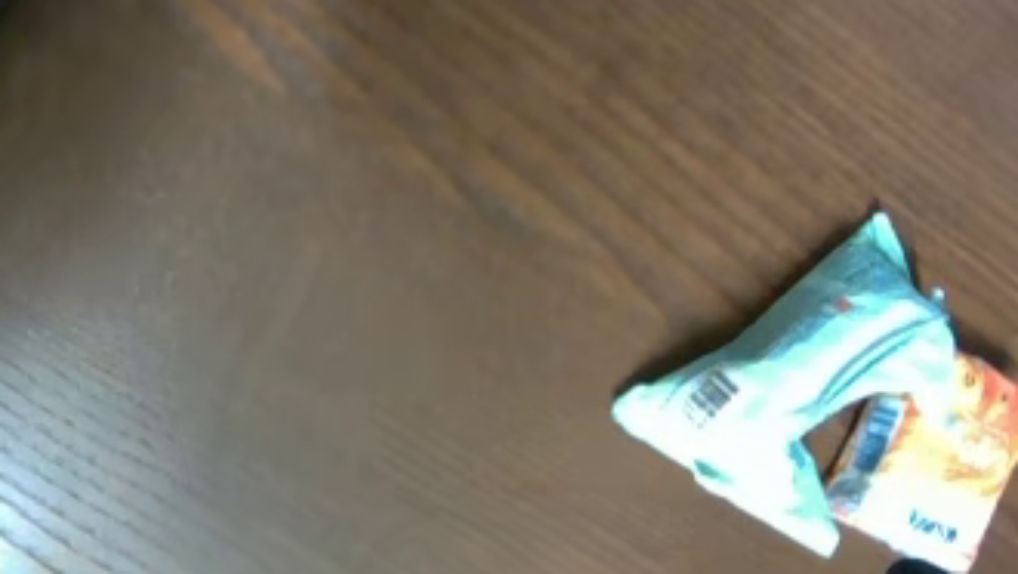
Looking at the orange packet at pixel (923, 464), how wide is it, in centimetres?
5.6 centimetres

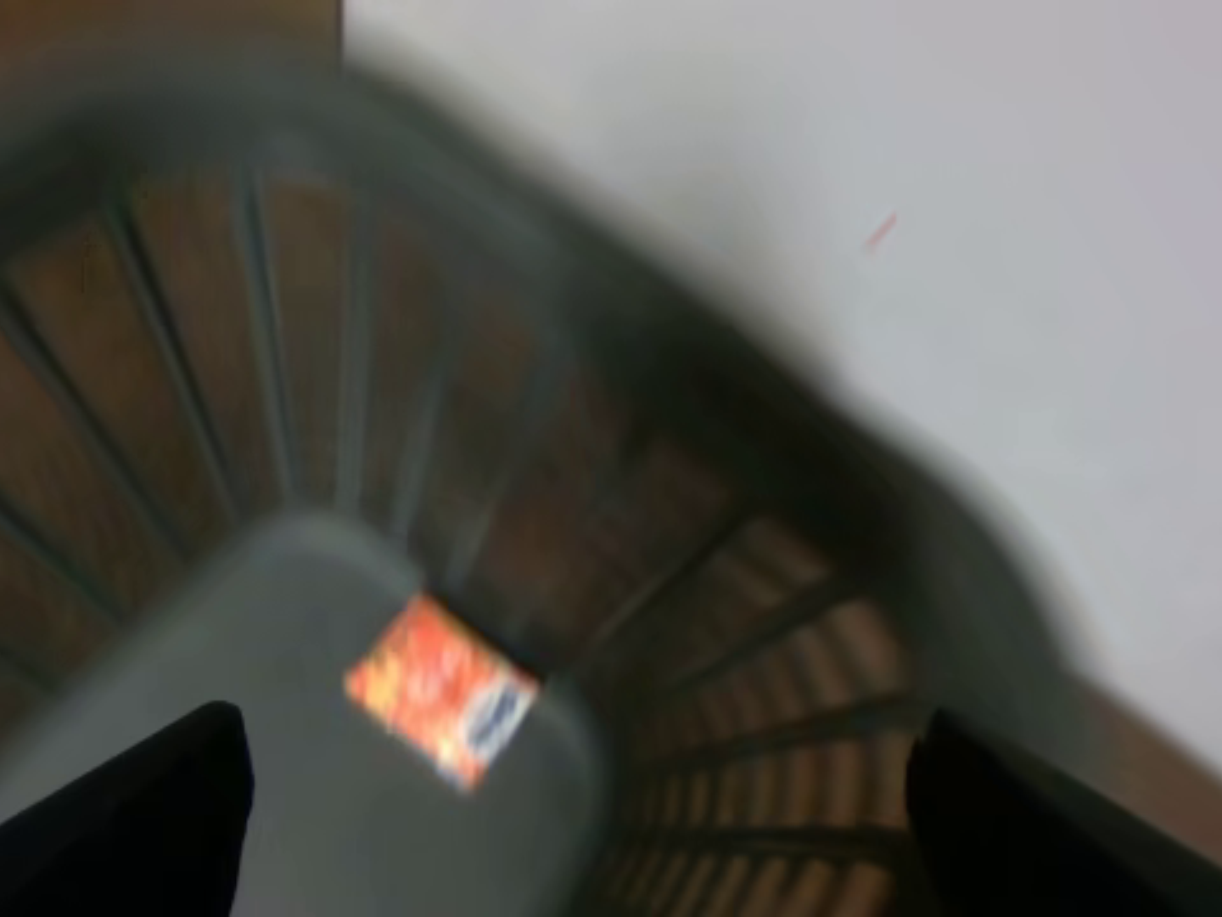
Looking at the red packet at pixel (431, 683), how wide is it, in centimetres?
8.0 centimetres

